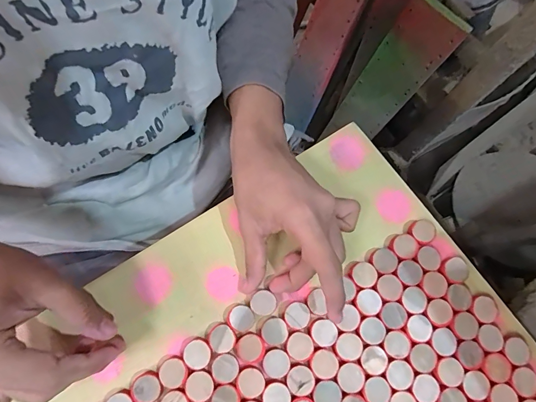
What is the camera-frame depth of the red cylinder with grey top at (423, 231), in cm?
32.2
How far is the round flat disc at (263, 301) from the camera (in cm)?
29.6
